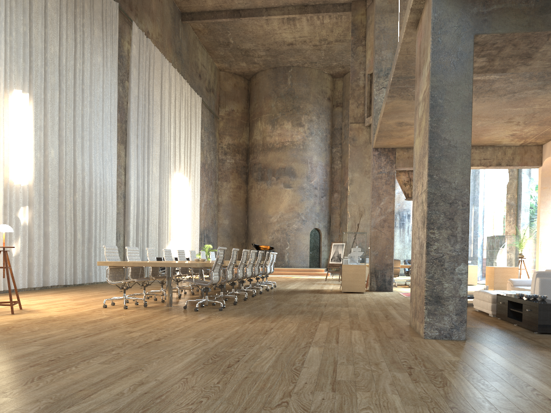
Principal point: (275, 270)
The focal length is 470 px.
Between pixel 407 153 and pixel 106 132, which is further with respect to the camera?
pixel 106 132

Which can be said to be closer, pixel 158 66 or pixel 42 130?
pixel 42 130

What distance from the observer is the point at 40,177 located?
11107 mm

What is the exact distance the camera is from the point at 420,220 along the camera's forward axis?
18.1 feet

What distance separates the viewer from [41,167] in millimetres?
11110

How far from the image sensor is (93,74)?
526 inches

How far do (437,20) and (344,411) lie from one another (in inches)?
175

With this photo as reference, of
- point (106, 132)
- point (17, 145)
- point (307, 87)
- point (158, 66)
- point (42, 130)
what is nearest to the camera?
point (17, 145)

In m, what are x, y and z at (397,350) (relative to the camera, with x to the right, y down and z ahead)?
(1.15, 0.76, 4.47)

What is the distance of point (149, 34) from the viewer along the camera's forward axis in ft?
57.2

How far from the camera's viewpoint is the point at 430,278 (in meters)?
5.14

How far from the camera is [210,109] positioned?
2539cm

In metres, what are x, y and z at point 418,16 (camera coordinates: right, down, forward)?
(1.75, -3.12, 5.80)

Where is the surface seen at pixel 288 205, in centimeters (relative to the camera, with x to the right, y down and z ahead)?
(74, -366, 2654)

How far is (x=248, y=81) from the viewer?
28499 millimetres

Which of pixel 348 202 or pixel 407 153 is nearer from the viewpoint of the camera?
pixel 407 153

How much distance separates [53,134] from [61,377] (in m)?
10.1

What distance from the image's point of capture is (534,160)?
12118 mm

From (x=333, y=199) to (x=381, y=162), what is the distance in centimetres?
1549

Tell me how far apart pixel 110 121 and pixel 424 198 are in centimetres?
1194

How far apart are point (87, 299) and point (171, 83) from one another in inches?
515

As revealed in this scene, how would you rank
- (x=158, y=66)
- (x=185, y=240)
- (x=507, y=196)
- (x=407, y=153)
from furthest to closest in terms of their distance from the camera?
(x=185, y=240) > (x=158, y=66) > (x=507, y=196) > (x=407, y=153)

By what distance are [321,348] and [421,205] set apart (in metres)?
2.17
